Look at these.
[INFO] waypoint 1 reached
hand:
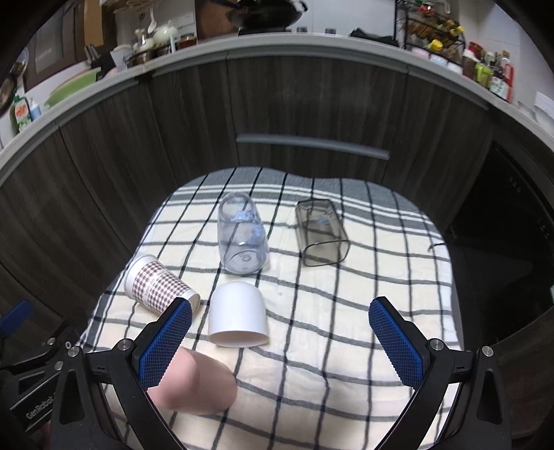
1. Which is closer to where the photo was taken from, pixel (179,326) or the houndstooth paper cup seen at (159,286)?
pixel (179,326)
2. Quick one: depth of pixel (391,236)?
34.6 cm
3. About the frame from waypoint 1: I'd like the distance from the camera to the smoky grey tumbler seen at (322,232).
28.4 cm
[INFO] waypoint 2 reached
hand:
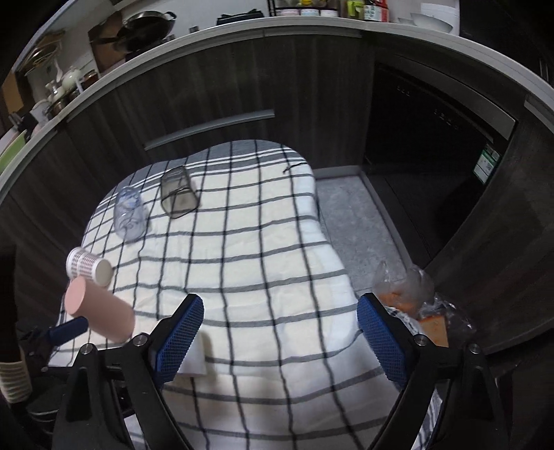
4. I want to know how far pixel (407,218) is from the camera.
66.5 cm
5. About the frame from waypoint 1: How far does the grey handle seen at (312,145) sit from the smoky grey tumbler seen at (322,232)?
55.1 cm
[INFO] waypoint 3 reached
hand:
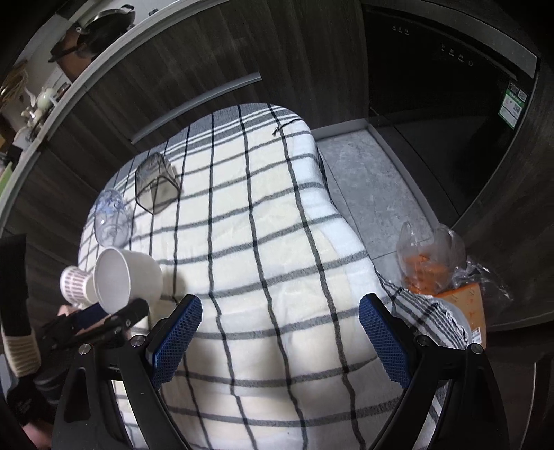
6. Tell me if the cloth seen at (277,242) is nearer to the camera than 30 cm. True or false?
true
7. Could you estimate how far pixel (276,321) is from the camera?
19.7 cm
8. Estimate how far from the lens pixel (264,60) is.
53.9 cm
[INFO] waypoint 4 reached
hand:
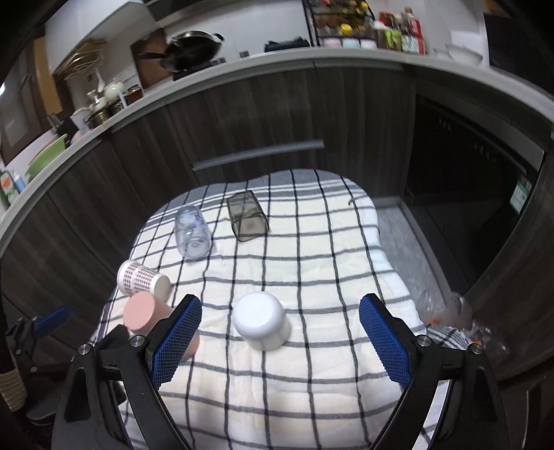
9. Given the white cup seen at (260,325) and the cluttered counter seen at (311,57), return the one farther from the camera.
the cluttered counter
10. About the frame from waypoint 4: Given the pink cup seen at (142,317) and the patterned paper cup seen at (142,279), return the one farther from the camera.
the patterned paper cup
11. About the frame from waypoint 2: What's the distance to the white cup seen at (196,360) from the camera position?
19.7 cm
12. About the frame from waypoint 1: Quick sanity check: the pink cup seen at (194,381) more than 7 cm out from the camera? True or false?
true
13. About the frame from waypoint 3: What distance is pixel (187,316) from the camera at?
9.2 cm
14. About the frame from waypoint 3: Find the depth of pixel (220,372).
18.5 cm
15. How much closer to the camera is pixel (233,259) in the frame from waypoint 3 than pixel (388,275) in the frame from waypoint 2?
34.1 cm
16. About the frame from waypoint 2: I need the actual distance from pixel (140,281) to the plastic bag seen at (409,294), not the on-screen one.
72.1 cm
